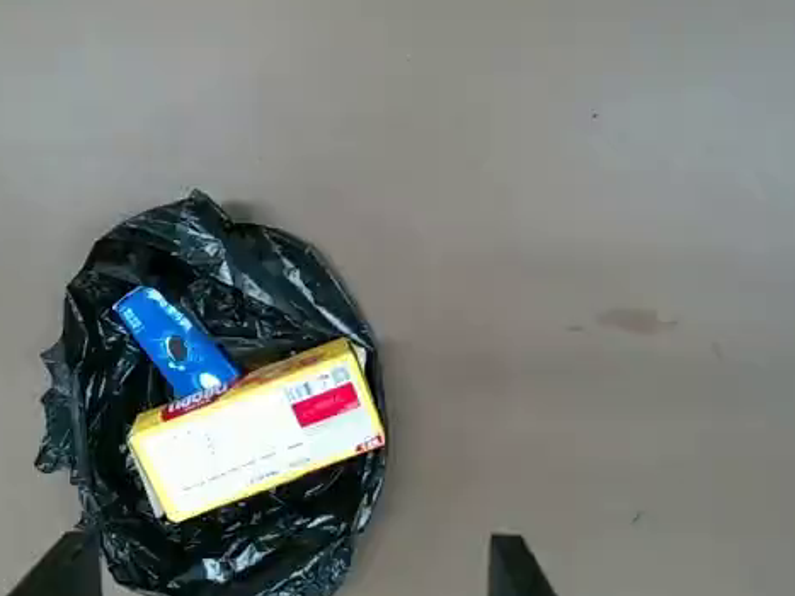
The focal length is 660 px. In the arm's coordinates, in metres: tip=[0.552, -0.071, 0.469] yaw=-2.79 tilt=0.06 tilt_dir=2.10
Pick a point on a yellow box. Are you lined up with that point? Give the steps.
Yellow box: at (259, 431)
Going straight down, the gripper lands at: (326, 292)
Gap right in the image ≈ -0.056 m
Gap up in the image ≈ -0.111 m
Image right, in the arm's axes = (cos(yaw), sin(yaw)) = (cos(-2.79), sin(-2.79)) = (-0.939, -0.344)
Image up, in the arm's axes = (-sin(yaw), cos(yaw)) = (0.344, -0.939)
Move = gap right · image right + gap up · image up = -0.056 · (-0.939, -0.344) + (-0.111) · (0.344, -0.939) = (0.014, 0.123) m
New position = tip + move = (0.552, -0.071) + (0.014, 0.123) = (0.566, 0.052) m
Length of the move = √(0.014² + 0.123²) = 0.124 m
Lined up (within 0.02 m)? 0.124 ≥ 0.02, so no
